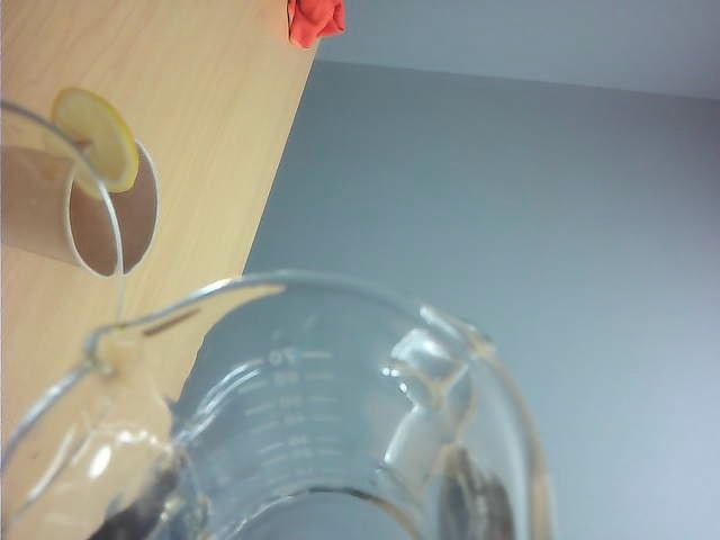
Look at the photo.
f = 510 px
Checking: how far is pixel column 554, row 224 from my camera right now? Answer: About 1.83 metres
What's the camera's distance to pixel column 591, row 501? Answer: About 1.40 metres
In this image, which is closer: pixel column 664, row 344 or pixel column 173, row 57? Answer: Pixel column 173, row 57
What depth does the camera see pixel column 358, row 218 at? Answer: About 1.94 metres
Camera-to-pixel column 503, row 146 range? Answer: About 2.05 metres
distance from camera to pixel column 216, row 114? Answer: About 0.55 metres
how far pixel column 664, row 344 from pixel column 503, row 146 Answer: About 0.94 metres
